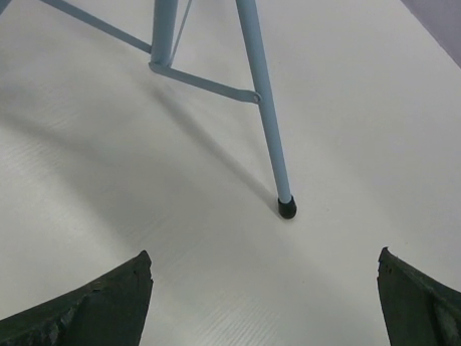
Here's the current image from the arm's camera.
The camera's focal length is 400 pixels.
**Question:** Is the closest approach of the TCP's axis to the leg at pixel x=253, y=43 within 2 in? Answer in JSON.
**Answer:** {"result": true}

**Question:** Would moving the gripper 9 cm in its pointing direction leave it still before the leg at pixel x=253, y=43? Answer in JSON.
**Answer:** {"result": true}

